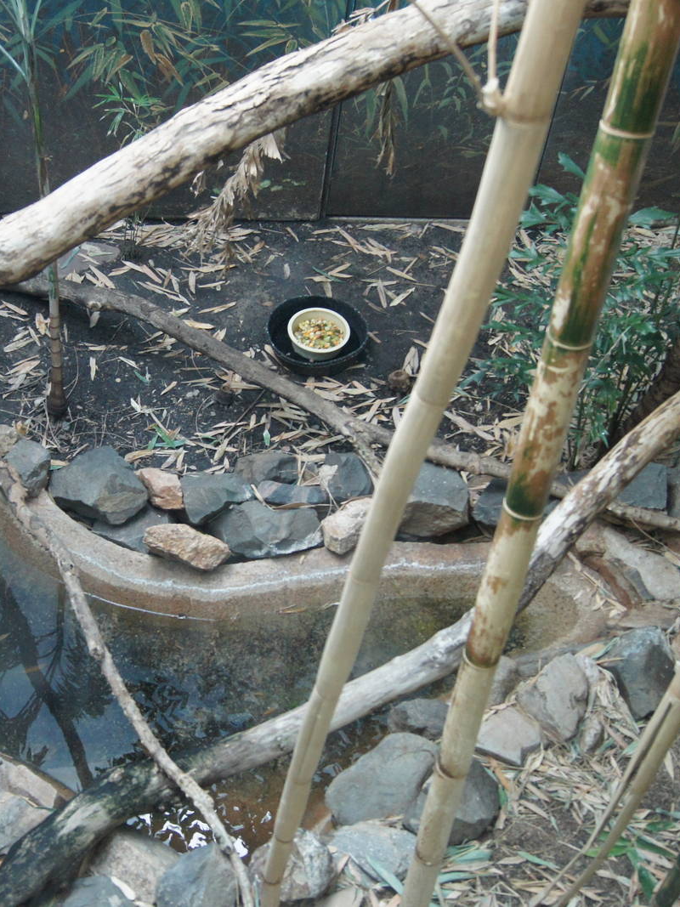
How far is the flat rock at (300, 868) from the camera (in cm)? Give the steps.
Edge pixels: (248, 866), (334, 866)
Physical size ≈ 16.8 cm
Size in pixels = 334 - 248 = 86 px
Focal length ≈ 1250 px
Depth = focal length * physical size / size in pixels = 1250 * 16.8 / 86 = 244.2 cm
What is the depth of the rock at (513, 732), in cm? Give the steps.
Edge pixels: (489, 714), (536, 750)
Physical size ≈ 12.6 cm
Size in pixels = sqrt((536 - 489)^2 + (750 - 714)^2) = 59 px
Depth = focal length * physical size / size in pixels = 1250 * 12.6 / 59 = 266.9 cm
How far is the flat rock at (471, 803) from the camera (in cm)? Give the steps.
Edge pixels: (406, 811), (499, 811)
Physical size ≈ 19.0 cm
Size in pixels = 499 - 406 = 93 px
Depth = focal length * physical size / size in pixels = 1250 * 19.0 / 93 = 255.4 cm
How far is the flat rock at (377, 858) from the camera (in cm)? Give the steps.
Edge pixels: (334, 831), (409, 866)
Physical size ≈ 15.4 cm
Size in pixels = sqrt((409 - 334)^2 + (866 - 831)^2) = 83 px
Depth = focal length * physical size / size in pixels = 1250 * 15.4 / 83 = 231.9 cm
